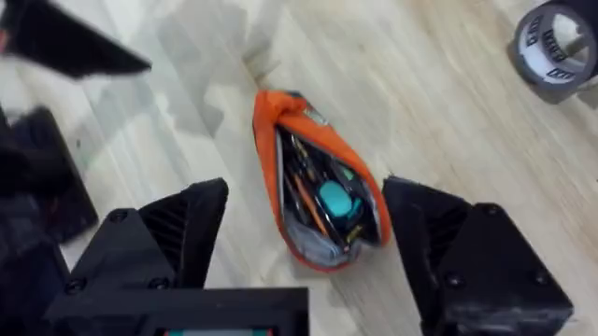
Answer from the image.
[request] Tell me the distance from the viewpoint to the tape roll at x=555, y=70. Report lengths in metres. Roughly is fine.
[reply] Roughly 0.39 metres.
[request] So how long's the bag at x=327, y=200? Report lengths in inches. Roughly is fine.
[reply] Roughly 9 inches.
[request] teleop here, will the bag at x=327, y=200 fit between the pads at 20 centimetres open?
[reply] Yes.
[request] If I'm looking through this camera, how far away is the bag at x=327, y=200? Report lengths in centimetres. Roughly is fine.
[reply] Roughly 40 centimetres.
